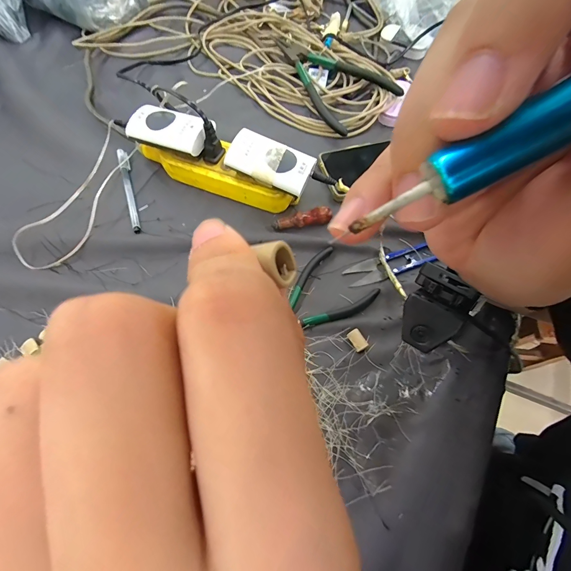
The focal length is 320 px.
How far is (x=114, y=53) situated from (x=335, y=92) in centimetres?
37.0

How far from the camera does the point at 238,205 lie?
0.392m

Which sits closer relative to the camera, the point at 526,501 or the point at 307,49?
the point at 526,501

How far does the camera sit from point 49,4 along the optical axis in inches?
20.44

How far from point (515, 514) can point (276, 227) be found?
14.30 inches

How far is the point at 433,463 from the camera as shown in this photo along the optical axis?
269 millimetres

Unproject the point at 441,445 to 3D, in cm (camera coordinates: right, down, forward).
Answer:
(13.4, 13.7, 27.2)

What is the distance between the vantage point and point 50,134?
0.435 m

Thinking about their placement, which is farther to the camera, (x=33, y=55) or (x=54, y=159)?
(x=33, y=55)

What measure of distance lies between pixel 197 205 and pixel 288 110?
0.205m

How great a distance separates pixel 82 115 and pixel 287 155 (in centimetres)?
31.5

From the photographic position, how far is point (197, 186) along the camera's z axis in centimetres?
39.7

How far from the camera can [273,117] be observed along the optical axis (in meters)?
0.460

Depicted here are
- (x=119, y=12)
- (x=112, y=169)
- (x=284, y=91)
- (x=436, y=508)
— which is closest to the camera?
(x=436, y=508)

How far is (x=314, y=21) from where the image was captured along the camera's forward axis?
56.6 centimetres

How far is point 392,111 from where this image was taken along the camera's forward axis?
0.442 metres

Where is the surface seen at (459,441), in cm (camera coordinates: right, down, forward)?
(14.9, 13.3, 27.2)

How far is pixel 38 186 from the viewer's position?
40.2 cm

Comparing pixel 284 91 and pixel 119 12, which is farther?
pixel 119 12

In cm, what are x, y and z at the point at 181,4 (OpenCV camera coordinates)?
(-18.6, -50.1, 56.7)

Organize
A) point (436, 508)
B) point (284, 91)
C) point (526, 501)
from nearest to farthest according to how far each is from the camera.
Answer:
point (436, 508)
point (526, 501)
point (284, 91)

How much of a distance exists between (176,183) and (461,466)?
1.409 ft

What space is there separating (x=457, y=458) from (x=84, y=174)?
52.4cm
